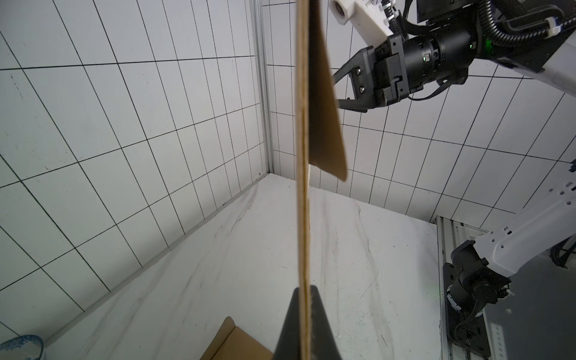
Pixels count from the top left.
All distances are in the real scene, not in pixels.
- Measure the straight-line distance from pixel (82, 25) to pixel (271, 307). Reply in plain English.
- Around 634 millimeters, point to point.
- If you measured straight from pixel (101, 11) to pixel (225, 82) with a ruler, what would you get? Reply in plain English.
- Roughly 307 millimeters in a straight line.
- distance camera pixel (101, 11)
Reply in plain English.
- Somewhere near 381 millimeters.
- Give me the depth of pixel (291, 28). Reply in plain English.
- It's 672 millimeters away.
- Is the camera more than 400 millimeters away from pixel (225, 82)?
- yes
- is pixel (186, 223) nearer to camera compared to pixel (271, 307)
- no
